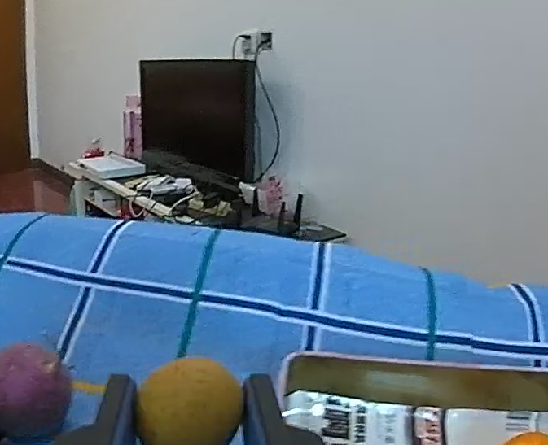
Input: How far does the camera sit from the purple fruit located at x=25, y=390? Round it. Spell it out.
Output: twenty-one centimetres
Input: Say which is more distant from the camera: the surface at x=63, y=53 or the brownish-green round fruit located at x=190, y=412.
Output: the surface at x=63, y=53
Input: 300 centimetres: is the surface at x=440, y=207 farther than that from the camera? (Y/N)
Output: N
